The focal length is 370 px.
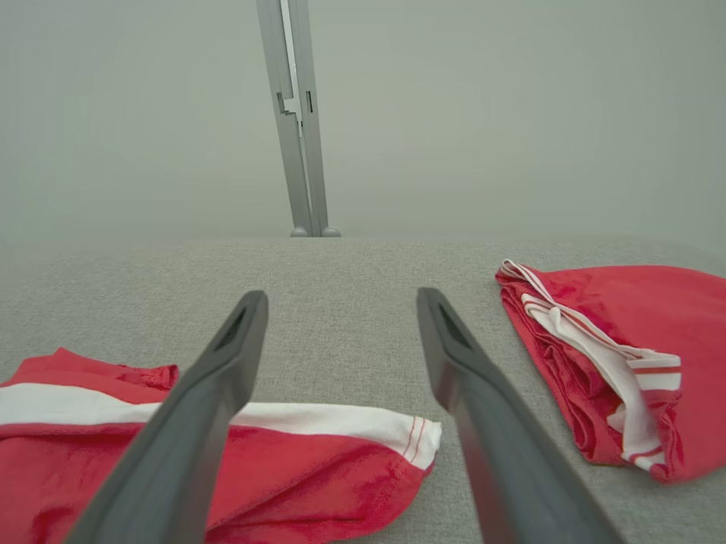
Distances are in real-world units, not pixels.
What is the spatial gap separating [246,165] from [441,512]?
67.7 cm

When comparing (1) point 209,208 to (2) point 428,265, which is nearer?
(2) point 428,265

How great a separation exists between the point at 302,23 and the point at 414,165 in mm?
298

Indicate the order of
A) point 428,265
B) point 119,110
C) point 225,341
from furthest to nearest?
point 119,110 → point 428,265 → point 225,341

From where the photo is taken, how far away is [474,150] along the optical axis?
2.191 ft

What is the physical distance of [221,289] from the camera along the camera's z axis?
36.1cm

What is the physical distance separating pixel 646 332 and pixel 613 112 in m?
0.510

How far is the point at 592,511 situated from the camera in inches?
2.22

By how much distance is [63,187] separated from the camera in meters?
0.775

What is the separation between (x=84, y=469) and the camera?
0.540ft

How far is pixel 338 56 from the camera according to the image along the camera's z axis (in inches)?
23.80

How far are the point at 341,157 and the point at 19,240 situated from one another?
870 mm

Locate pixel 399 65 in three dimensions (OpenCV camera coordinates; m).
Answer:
(0.059, -0.332, 0.605)

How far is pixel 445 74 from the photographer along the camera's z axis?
1.990ft

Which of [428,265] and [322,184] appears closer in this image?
[428,265]

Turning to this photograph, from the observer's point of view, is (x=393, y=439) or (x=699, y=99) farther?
(x=699, y=99)

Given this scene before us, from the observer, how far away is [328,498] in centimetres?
18.5

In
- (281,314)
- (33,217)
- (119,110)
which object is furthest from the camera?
(33,217)

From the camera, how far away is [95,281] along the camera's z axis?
387 mm

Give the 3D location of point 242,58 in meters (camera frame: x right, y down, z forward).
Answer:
(-0.205, -0.364, 0.615)

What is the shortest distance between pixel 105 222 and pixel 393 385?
85.8cm

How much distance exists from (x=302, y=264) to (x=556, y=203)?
20.70 inches

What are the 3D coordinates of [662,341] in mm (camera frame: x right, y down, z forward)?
(189, 44, 251)
